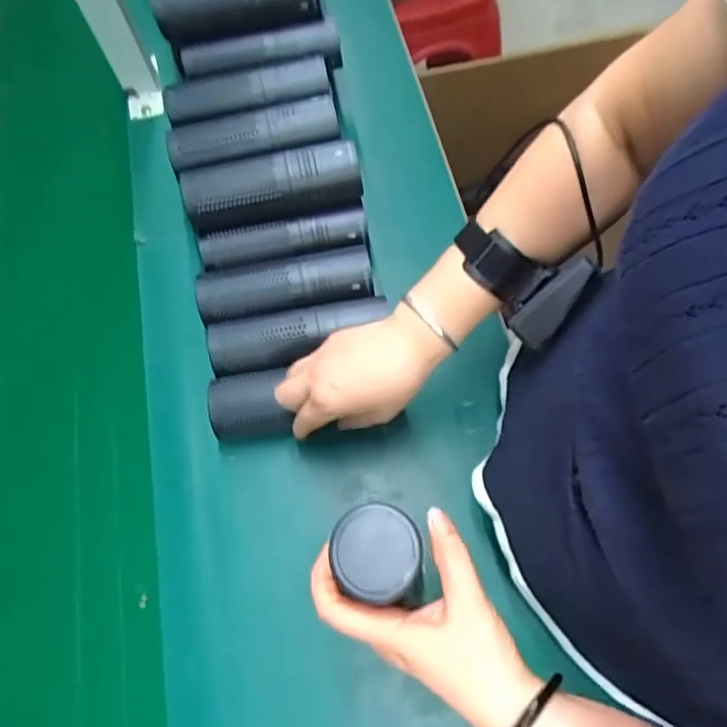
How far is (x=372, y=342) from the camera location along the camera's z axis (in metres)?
0.439

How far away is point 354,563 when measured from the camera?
1.135ft

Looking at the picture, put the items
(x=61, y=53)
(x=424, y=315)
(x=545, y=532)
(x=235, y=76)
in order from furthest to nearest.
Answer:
(x=61, y=53) → (x=235, y=76) → (x=424, y=315) → (x=545, y=532)

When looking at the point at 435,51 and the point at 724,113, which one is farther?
the point at 435,51

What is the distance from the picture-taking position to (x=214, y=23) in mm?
595

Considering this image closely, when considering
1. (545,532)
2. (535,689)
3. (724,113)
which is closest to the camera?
(724,113)

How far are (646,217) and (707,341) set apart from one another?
0.055 m

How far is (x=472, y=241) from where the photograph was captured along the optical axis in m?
0.414

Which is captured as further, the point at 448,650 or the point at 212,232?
the point at 212,232

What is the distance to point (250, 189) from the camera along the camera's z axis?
53.8cm

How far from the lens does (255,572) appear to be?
50.4 cm

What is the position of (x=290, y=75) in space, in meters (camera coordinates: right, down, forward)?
(-0.072, -0.285, 0.578)

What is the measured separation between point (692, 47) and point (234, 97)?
413 mm

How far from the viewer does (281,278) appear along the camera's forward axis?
0.545m

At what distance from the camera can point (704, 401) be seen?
0.626 feet

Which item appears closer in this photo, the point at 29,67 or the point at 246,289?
the point at 246,289

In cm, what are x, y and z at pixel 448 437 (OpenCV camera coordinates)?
(7.6, 6.5, 53.7)

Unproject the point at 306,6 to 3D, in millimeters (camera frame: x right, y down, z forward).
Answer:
(-59, -366, 596)

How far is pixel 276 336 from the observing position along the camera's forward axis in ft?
1.716

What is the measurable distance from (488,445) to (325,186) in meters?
0.277

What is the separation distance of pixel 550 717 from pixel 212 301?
0.411m

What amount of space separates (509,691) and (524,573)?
108mm

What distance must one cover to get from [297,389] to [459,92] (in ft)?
3.281
